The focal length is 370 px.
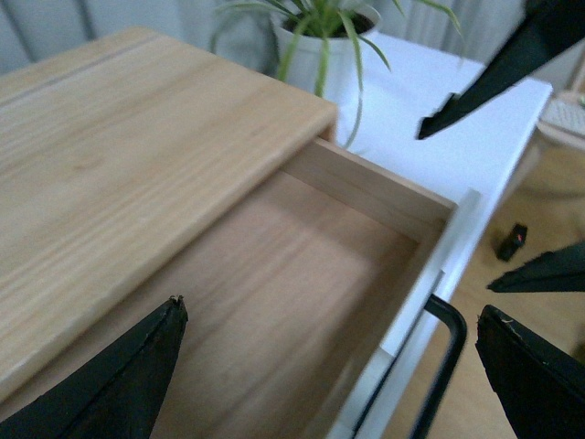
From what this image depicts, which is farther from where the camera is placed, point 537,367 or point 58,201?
point 58,201

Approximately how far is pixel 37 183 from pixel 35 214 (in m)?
0.029

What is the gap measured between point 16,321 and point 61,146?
0.448ft

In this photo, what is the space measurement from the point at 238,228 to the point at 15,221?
6.34 inches

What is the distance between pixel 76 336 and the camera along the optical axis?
0.172 meters

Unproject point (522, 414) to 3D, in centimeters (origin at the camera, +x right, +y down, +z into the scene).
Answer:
(5.2, 4.3, 8.1)

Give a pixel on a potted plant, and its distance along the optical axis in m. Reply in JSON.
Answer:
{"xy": [320, 37], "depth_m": 0.575}

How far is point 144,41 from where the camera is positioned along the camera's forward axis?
1.248ft

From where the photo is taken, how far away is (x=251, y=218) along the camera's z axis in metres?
0.333

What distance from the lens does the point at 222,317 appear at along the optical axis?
0.884ft

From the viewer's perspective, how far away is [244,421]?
226 mm

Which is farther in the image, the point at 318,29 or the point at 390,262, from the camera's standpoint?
the point at 318,29

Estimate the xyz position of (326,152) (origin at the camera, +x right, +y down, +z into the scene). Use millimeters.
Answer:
(30, -63, 318)

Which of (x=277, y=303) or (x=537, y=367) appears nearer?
(x=537, y=367)

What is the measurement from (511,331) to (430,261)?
168mm

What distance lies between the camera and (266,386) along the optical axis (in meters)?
0.239

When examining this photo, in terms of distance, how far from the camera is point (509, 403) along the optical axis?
0.085 m

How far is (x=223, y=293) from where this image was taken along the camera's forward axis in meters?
0.282
